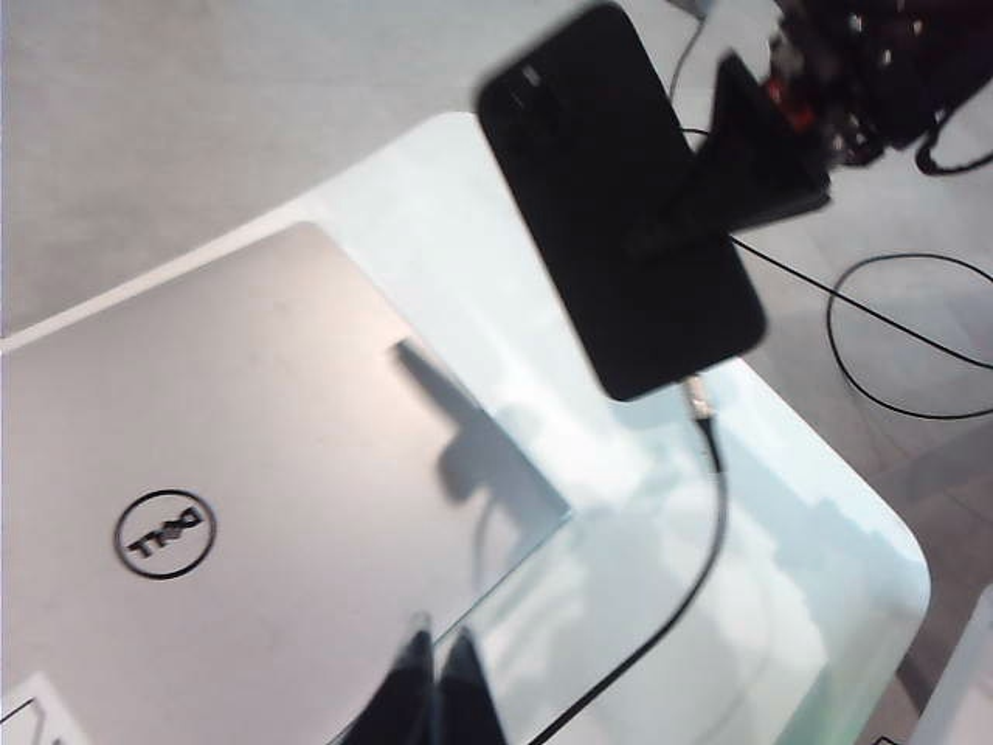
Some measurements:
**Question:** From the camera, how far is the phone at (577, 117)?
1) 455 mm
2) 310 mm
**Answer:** 2

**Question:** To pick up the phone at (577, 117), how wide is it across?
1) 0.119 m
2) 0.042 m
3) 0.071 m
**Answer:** 3

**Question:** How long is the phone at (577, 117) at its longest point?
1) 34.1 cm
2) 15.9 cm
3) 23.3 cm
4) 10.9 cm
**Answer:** 2

